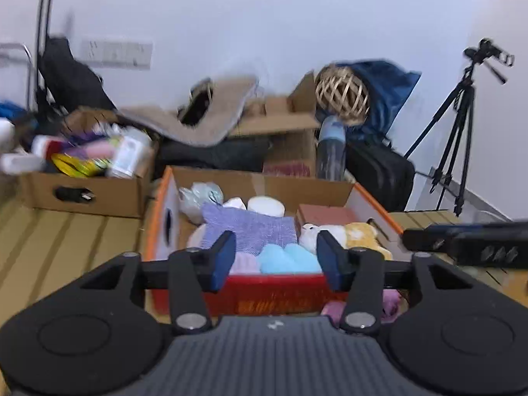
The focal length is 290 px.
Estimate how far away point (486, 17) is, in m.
1.022
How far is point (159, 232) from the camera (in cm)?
28.3
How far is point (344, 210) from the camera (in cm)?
48.6
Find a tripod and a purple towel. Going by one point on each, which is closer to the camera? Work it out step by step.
Tripod: pixel (463, 94), depth ≈ 90.3 cm
Purple towel: pixel (255, 230), depth ≈ 37.5 cm
Comparison: 37.5 < 90.3
Closer: purple towel
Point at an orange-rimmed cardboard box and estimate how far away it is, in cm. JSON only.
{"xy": [259, 294], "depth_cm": 26.3}
